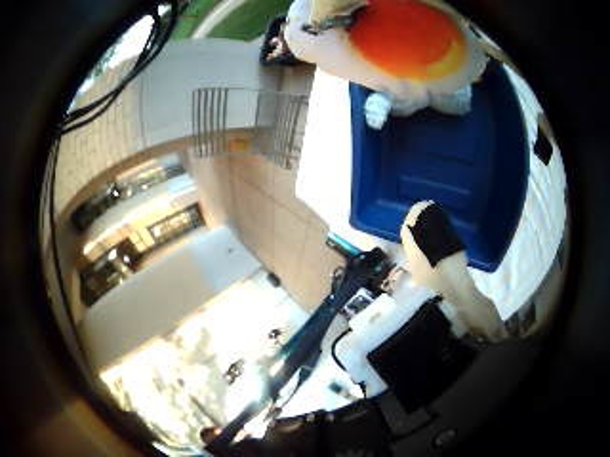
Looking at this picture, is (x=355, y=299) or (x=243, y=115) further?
(x=243, y=115)

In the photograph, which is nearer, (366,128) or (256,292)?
(366,128)

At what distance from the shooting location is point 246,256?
11.246 ft

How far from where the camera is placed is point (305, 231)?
5.629 feet

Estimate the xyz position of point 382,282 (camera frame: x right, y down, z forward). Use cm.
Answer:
(25.4, 18.6, 40.6)

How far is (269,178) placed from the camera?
68.45 inches

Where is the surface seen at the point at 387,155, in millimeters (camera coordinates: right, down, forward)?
(148, -122, 212)

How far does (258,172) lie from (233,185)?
3.330 feet

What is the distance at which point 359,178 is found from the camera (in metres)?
0.18

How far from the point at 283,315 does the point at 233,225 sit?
8.108 feet

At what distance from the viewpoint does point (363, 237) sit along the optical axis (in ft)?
1.06

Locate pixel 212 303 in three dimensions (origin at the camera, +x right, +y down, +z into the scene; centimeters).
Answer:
(-188.4, 164.6, 244.7)

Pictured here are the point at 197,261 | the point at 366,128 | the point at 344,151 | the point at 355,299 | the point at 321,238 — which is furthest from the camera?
the point at 197,261

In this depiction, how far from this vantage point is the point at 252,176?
1.98 meters

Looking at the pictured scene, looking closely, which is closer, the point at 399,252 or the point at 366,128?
the point at 366,128

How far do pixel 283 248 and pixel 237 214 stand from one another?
149.2 cm

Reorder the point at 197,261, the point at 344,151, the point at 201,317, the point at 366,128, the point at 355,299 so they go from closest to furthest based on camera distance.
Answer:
the point at 366,128 < the point at 344,151 < the point at 355,299 < the point at 201,317 < the point at 197,261

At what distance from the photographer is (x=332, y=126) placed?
0.25 metres

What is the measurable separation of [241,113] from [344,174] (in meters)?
1.22

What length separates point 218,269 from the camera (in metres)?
3.04

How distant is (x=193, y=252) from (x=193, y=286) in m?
1.03

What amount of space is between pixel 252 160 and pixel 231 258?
252.2 cm

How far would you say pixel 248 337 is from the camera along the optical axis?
2.15 meters
